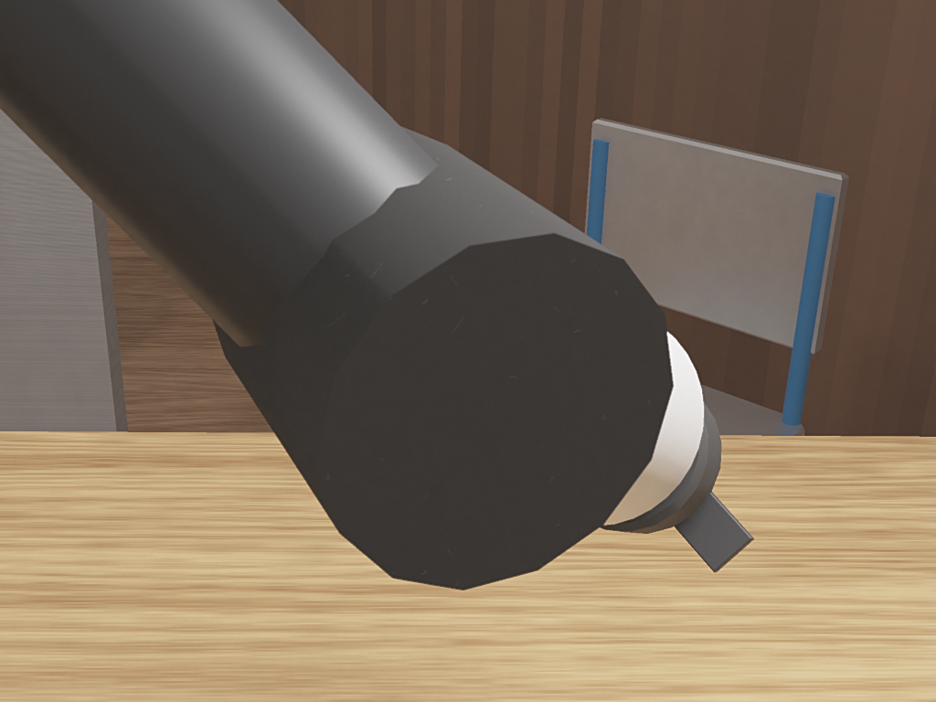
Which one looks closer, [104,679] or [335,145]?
[335,145]

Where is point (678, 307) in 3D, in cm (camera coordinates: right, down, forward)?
(33.1, -6.8, 195.8)

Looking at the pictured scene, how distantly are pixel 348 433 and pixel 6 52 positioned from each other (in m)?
0.103

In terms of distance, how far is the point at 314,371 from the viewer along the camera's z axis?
0.228 meters

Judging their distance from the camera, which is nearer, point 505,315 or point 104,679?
point 505,315

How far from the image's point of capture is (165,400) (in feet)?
9.434

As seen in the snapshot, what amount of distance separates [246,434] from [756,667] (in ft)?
1.349

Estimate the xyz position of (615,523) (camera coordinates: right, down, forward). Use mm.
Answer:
(47, 55, 396)

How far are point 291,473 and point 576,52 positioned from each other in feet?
7.119

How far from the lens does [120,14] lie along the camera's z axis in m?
0.239

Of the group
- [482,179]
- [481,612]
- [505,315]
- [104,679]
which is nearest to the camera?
[505,315]

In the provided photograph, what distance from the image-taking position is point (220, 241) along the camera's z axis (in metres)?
0.245

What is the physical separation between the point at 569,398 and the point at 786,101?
2459 mm

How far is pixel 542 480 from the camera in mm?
250

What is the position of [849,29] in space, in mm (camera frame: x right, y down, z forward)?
(745, -627, 2429)

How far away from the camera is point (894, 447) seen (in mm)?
927

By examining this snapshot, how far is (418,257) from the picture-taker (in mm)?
225

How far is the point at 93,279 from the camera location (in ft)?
6.213

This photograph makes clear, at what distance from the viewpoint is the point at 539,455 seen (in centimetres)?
24.7

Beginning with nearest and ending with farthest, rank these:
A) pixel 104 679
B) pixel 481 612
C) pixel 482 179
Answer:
pixel 482 179 < pixel 104 679 < pixel 481 612

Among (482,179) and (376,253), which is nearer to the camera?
(376,253)

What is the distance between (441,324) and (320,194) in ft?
0.131
